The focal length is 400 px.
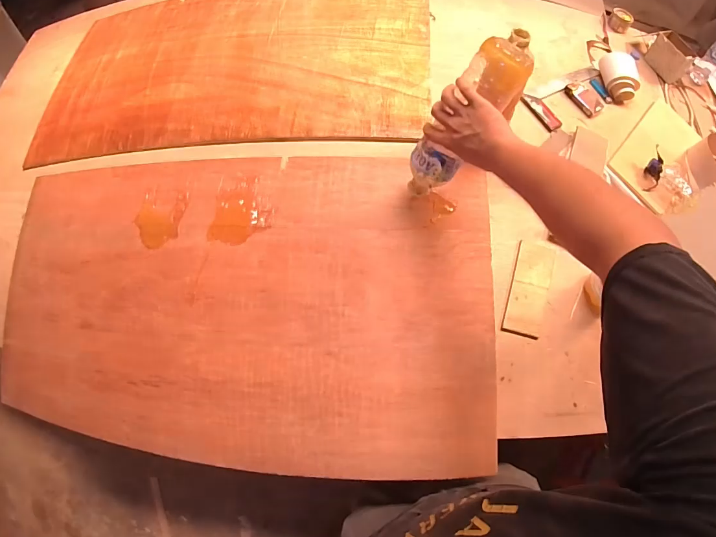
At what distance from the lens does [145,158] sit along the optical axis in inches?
32.03

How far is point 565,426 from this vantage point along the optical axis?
63.7 cm

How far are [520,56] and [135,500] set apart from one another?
6.286ft

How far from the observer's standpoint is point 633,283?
9.62 inches

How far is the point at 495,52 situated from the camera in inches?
18.28

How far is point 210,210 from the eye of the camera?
0.76m

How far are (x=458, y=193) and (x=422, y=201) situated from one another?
7.4cm

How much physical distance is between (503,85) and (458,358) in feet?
1.50

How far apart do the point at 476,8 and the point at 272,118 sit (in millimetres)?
660

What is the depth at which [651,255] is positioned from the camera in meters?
0.25

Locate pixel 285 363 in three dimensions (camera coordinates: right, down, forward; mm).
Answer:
(-131, 164, 680)

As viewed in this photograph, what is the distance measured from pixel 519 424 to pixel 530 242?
348mm

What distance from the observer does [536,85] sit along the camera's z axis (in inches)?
32.23

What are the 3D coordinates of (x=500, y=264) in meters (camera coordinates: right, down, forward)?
(0.264, -0.008, 0.712)

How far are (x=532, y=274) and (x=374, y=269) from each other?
0.30m

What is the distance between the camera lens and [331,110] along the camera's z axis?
0.82m

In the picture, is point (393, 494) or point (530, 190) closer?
point (530, 190)

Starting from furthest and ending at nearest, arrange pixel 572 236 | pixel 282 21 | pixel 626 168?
pixel 282 21 > pixel 626 168 > pixel 572 236

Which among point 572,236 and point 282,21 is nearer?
point 572,236

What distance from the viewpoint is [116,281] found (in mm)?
736

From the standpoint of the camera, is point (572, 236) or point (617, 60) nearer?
point (572, 236)

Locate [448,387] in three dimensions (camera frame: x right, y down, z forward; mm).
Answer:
(151, 205, 654)

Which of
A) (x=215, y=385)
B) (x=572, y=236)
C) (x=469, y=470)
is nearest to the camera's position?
(x=572, y=236)
